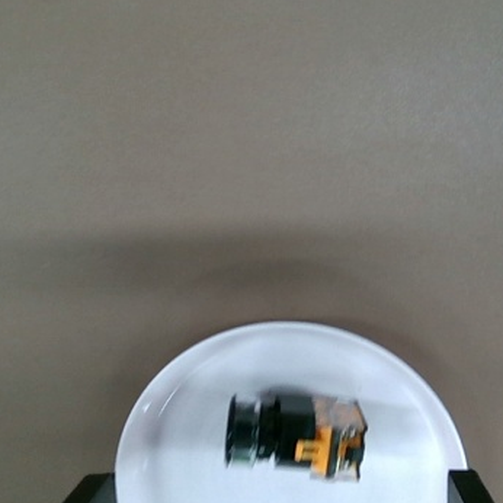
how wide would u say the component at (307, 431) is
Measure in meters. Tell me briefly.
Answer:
The component at (307, 431) measures 0.036m across.
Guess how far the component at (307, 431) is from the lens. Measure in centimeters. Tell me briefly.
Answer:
The estimated depth of the component at (307, 431) from the camera is 26.5cm.
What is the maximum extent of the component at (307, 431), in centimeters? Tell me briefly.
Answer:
A ruler laid along the component at (307, 431) would read about 6.5cm.
